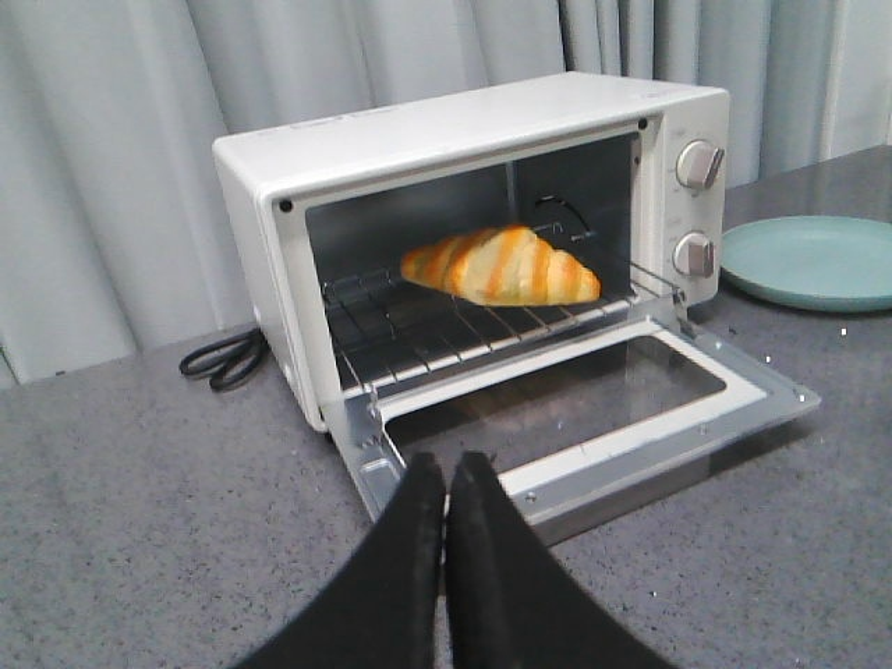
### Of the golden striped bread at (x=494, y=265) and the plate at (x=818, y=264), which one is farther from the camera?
The plate.

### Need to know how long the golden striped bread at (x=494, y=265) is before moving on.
14.1cm.

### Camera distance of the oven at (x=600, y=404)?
50.5cm.

